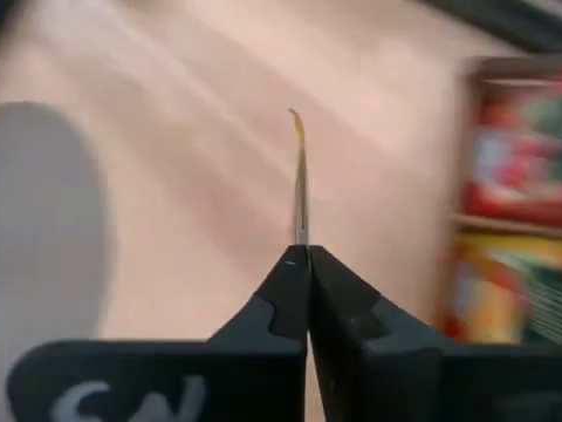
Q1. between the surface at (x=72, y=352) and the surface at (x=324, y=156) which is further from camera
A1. the surface at (x=324, y=156)

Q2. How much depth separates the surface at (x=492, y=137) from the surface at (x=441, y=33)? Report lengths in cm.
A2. The surface at (x=441, y=33) sits 6.6cm further back.

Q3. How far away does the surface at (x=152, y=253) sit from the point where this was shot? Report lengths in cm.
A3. Estimated at 33.9cm.

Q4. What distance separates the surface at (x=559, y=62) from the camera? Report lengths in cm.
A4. The depth is 19.0cm.

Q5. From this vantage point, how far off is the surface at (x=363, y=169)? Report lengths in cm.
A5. Looks like 28.0cm.

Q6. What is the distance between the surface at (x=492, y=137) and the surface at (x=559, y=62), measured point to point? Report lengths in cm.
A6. It's about 4.4cm.

